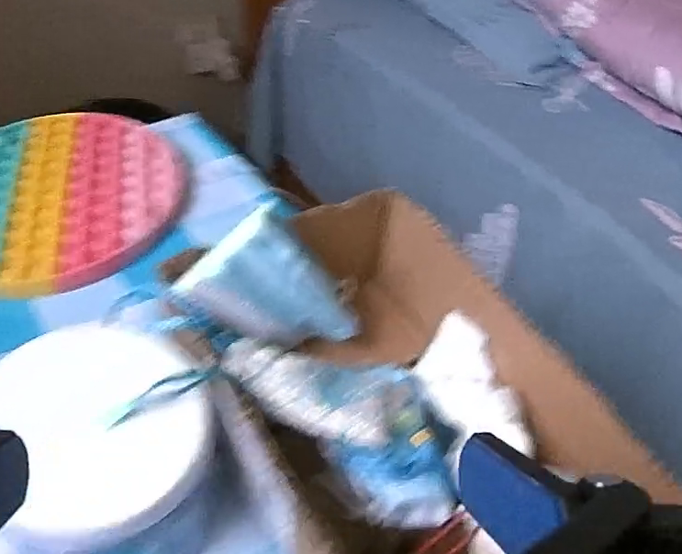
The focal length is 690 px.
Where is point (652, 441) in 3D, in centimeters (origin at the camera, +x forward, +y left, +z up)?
(65.8, -33.4, -17.1)

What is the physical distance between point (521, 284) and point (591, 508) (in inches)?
28.01

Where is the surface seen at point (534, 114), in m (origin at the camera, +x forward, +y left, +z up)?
(0.821, -0.247, 0.202)

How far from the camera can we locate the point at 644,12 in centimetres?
80.9

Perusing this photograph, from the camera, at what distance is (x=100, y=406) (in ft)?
0.824

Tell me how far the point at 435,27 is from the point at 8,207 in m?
0.746

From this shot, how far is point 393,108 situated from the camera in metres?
0.894

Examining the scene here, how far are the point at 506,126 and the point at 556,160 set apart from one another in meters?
0.082

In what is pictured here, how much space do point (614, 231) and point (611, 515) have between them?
62.6 centimetres

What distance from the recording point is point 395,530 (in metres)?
0.275

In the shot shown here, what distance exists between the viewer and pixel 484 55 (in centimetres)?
92.6

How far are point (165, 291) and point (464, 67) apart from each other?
2.335 ft

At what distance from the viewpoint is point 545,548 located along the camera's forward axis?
8.2 cm

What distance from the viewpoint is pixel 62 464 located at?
231 millimetres

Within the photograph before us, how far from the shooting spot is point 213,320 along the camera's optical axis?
304 mm

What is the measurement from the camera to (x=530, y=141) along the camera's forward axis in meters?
0.772

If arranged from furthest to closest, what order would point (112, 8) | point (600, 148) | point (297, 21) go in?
1. point (112, 8)
2. point (297, 21)
3. point (600, 148)

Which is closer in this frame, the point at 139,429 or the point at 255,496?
the point at 139,429

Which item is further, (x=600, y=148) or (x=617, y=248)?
(x=600, y=148)

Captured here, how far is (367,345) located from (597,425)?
0.139m

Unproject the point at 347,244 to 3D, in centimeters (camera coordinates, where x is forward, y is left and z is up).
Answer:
(37.3, -0.4, 1.8)

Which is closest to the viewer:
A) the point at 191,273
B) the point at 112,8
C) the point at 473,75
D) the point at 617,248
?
the point at 191,273

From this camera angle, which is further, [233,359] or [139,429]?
[233,359]
